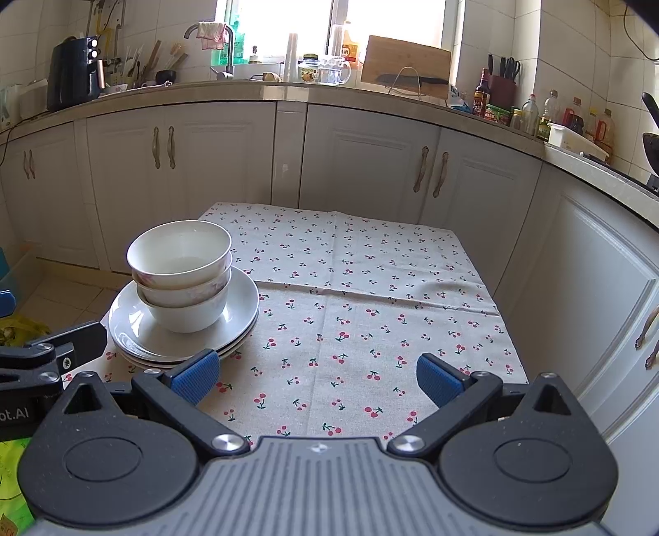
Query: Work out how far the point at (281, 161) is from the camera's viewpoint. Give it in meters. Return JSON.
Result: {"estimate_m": 0.847}
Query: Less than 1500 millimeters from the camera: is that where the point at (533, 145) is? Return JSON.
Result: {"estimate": true}
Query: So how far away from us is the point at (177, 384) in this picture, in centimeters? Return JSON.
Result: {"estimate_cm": 9.0}
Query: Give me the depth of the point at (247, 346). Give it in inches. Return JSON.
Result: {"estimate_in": 13.2}
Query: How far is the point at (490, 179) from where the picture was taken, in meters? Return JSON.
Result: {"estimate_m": 0.799}
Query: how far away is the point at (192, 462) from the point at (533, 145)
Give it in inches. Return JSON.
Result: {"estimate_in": 39.4}
